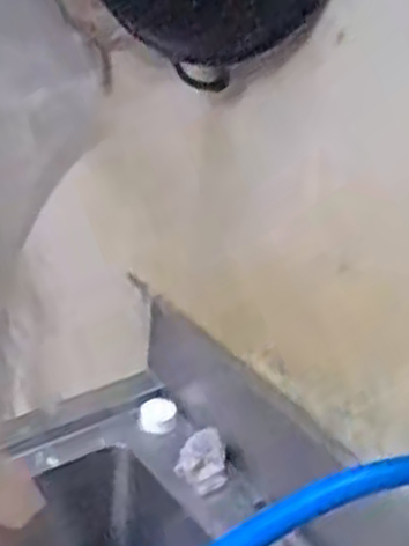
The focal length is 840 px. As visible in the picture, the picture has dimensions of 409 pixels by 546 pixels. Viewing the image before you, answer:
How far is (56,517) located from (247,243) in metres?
0.368

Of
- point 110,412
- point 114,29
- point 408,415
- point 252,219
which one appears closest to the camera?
point 408,415

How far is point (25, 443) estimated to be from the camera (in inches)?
37.93

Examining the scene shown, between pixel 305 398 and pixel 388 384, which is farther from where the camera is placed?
pixel 305 398

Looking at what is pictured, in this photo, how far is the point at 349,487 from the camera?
51.4cm

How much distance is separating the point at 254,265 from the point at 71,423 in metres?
0.285

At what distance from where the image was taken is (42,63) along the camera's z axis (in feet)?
3.028

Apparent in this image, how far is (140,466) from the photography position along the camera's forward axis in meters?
0.938

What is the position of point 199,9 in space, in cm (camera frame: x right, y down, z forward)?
(-0.5, -25.4, 79.7)

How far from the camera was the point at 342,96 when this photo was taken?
762mm

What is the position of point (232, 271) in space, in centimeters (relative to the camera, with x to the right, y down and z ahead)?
(3.1, -0.2, 91.2)

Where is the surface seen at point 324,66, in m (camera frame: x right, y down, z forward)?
(0.107, -0.185, 0.740)

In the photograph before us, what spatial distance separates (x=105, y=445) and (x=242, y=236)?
0.279 meters

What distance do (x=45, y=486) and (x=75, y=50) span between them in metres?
0.462

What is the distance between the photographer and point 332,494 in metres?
0.510

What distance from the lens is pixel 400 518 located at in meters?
0.899

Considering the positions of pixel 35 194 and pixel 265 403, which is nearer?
pixel 265 403

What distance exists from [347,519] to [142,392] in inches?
10.45

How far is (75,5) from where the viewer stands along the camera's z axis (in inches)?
31.04

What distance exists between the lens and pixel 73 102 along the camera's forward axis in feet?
3.033

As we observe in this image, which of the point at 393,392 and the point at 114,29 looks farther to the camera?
the point at 114,29

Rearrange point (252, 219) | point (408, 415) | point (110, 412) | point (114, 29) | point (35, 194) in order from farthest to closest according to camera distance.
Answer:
point (35, 194) → point (110, 412) → point (252, 219) → point (114, 29) → point (408, 415)

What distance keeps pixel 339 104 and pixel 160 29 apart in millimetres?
190
